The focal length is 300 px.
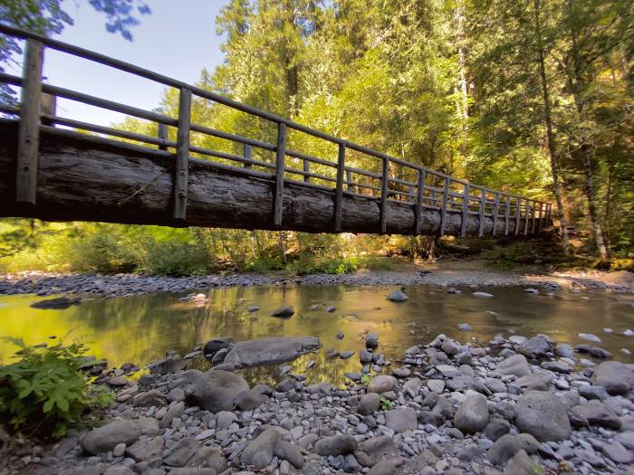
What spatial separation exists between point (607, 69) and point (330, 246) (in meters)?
14.6

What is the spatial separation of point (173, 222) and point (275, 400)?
2612mm

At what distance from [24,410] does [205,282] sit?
35.3ft

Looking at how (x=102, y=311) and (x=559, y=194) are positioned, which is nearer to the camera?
(x=102, y=311)

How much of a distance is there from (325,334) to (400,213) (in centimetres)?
311

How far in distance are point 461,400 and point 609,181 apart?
14873 millimetres

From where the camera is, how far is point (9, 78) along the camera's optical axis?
81.9 inches

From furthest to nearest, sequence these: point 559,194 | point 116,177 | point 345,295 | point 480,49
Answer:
point 480,49
point 559,194
point 345,295
point 116,177

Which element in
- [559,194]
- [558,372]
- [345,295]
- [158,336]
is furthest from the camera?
[559,194]

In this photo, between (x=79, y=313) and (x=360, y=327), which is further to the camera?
(x=79, y=313)

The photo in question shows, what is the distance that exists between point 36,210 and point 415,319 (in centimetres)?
742

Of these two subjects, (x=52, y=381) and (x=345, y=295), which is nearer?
(x=52, y=381)

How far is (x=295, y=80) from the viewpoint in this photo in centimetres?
2403

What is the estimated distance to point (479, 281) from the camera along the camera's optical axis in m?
12.9

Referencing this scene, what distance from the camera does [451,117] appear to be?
1612 centimetres

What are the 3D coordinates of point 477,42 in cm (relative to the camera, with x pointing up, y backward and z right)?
(1112, -1705, 918)

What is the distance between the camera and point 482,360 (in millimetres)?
4961

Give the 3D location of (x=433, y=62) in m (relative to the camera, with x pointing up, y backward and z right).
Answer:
(9.78, -16.70, 6.51)

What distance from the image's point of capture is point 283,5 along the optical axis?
22609mm

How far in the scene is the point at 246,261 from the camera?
1606 cm

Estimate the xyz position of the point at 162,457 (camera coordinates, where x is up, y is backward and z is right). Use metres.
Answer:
(-2.07, -2.81, -1.45)

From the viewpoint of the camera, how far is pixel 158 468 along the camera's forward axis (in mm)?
2664

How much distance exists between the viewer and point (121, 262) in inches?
619
